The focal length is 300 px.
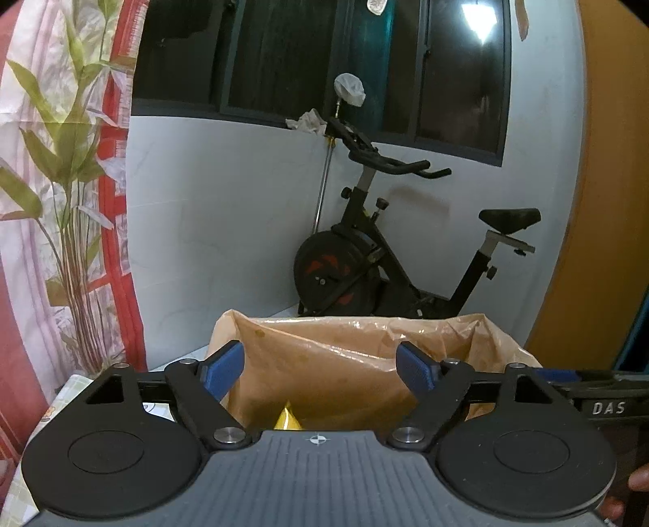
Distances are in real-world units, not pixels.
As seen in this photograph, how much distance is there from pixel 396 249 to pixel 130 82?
1.330 m

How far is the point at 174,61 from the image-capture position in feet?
2.945

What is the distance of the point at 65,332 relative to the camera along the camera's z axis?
400 mm

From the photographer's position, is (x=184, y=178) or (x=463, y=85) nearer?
(x=184, y=178)

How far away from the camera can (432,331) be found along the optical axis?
0.317m

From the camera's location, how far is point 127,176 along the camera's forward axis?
30.81 inches

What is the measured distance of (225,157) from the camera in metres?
1.100

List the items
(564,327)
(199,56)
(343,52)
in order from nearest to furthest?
(564,327) → (199,56) → (343,52)

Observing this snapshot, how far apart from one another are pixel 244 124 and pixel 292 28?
77.4 centimetres

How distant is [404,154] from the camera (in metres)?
1.365

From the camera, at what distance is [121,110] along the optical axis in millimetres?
473

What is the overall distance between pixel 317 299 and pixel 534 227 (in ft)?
3.514

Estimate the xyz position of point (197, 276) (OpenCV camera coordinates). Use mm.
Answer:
(-498, 7, 1169)

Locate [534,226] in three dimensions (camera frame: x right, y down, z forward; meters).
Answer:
(0.917, -0.206, 1.047)

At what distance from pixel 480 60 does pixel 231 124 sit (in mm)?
1238

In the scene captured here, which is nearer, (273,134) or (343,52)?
(273,134)

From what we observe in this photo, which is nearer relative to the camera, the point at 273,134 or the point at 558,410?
the point at 558,410

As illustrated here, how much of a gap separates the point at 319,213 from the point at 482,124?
998 mm

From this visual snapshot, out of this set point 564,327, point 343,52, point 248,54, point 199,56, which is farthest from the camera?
point 343,52

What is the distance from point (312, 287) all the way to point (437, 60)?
1.391 meters

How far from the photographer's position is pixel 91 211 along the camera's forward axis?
461mm

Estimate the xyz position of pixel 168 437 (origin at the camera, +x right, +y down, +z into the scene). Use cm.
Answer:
(-3.4, 3.7, 5.5)

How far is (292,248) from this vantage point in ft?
5.248
